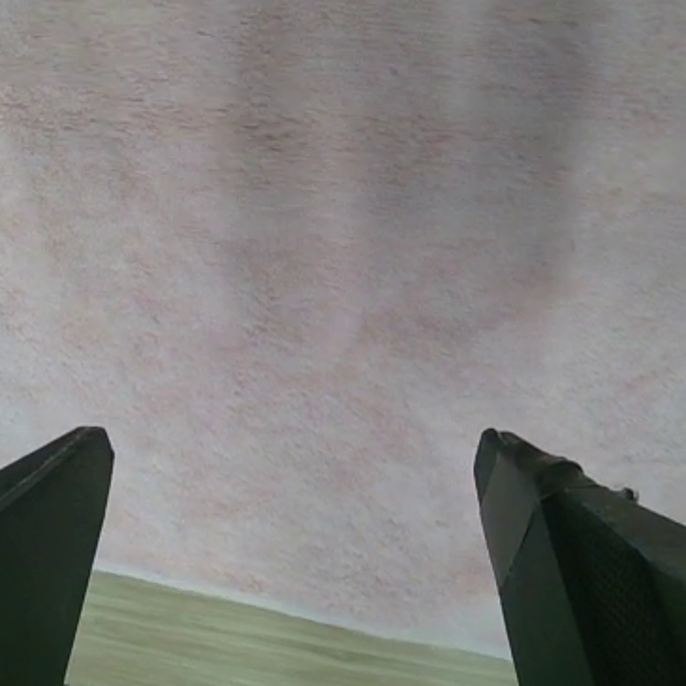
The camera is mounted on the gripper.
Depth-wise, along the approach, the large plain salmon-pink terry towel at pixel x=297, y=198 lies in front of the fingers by 7.4 cm.
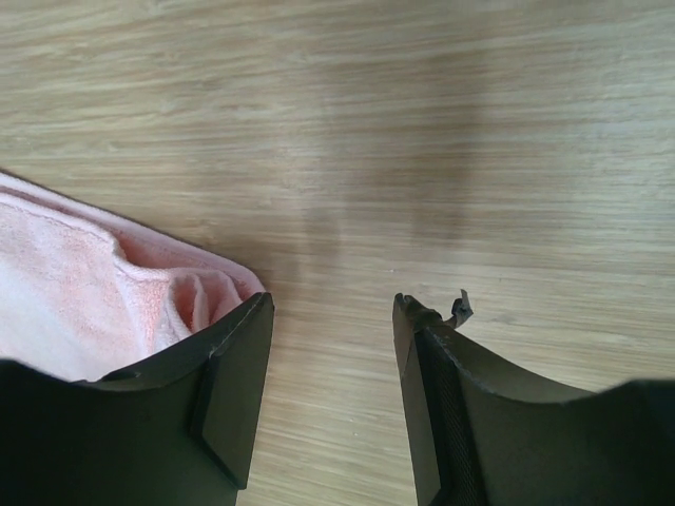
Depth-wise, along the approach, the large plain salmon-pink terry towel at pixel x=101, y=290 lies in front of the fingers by 5.4 cm.
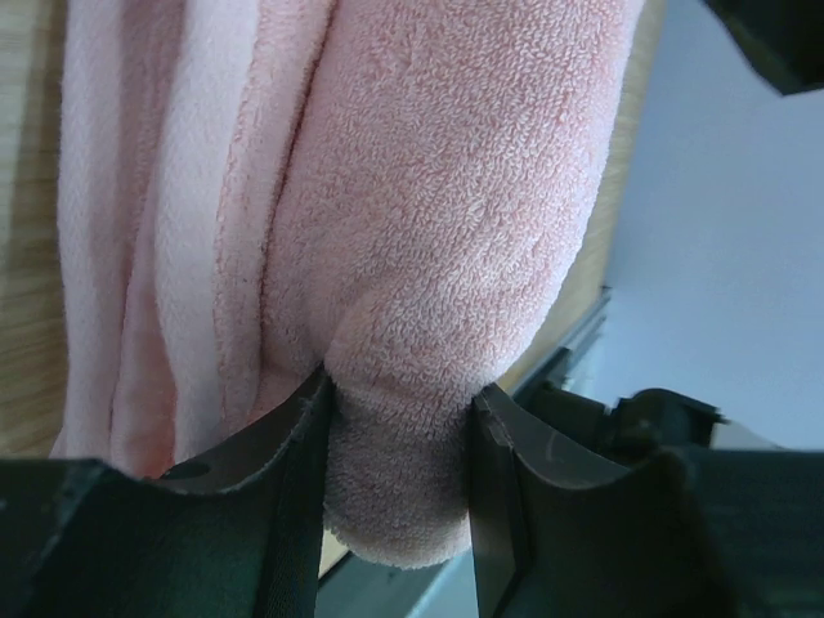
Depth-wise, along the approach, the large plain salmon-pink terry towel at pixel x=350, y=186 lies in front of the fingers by 1.5 cm.
